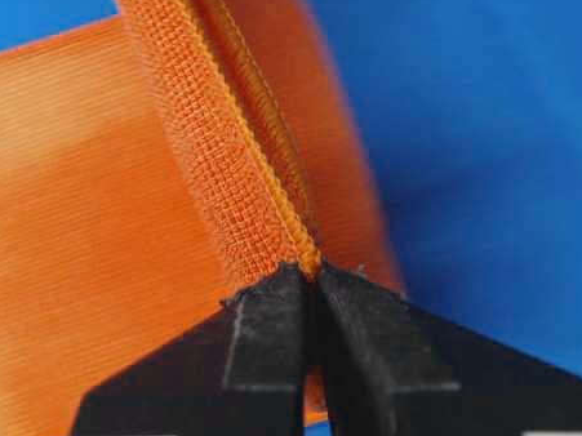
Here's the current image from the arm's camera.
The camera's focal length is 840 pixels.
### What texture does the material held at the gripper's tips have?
It has a woven, ribbed texture with a stitched edge.

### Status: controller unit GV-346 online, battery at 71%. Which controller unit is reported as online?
The controller unit reported online is GV-346.

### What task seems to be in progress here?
Lifting or folding a cloth

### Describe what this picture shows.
A dark gripper is pinching a piece of orange woven fabric above a flat orange piece lying on a blue surface.

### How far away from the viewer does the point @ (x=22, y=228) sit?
24.1 cm

